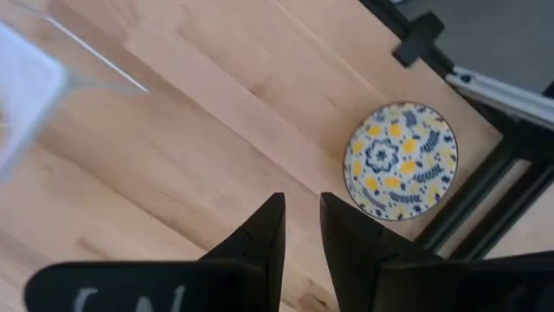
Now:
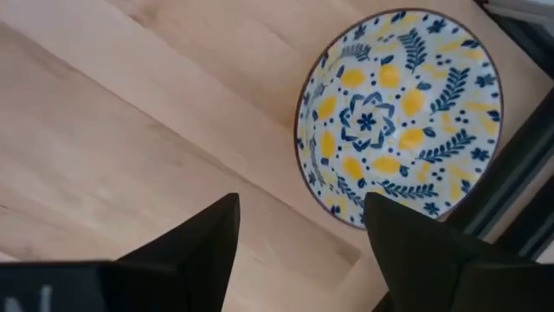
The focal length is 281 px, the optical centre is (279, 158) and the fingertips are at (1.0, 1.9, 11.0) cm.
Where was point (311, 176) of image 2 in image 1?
[349, 186]
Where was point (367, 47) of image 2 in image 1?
[384, 116]
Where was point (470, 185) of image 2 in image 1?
[439, 196]
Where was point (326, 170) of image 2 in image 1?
[356, 183]
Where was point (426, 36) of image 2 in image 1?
[416, 113]
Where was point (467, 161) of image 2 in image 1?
[438, 182]
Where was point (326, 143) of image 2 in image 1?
[356, 167]
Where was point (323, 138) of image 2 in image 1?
[355, 164]
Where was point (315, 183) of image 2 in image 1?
[352, 190]
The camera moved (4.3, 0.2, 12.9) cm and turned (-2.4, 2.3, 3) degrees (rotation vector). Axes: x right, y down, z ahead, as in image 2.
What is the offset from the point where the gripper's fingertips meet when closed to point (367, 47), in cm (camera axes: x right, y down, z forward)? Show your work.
In image 1: (384, 116)
Lens distortion: small
Corrected for the turn = (384, 116) rotated by (2.4, -2.3, -3) degrees = (369, 99)
Parallax in y = 99 - 47 = 52 px
Pixels from centre = 99 - 158 = -59 px
Depth = (focal length · move down - pixels from centre · move ahead) / parallax = (281 · 0.2 - (-59) · 12.9) / 52 = (56.2 - (-761.1)) / 52 = 817.3 / 52 = 15.7 cm
Right of the camera = (x - centre x) · depth / focal length = (367 - 279) · 15.7 / 281 = 4.9 cm
Down from the camera = (y - centre y) · depth / focal length = (47 - 158) · 15.7 / 281 = -6.2 cm
From the fingertips = (right, down, depth) - fingertips = (4.9, -6.2, 15.7) - (1.0, 1.9, 11.0) = (3.9, -8.1, 4.7) cm
If I closed now, would that point be between the fingertips? no
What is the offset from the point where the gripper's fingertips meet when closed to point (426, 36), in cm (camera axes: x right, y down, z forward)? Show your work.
In image 1: (416, 113)
Lens distortion: small
Corrected for the turn = (416, 113) rotated by (2.4, -2.3, -3) degrees = (401, 95)
Parallax in y = 95 - 36 = 59 px
Pixels from centre = 95 - 158 = -63 px
Depth = (focal length · move down - pixels from centre · move ahead) / parallax = (281 · 0.2 - (-63) · 12.9) / 59 = (56.2 - (-812.7)) / 59 = 868.9 / 59 = 14.7 cm
Right of the camera ≈ 7.8 cm
Down from the camera ≈ -6.5 cm
From the fingertips = (right, down, depth) - fingertips = (7.8, -6.5, 14.7) - (1.0, 1.9, 11.0) = (6.8, -8.4, 3.7) cm
If I closed now, would that point be between the fingertips? no
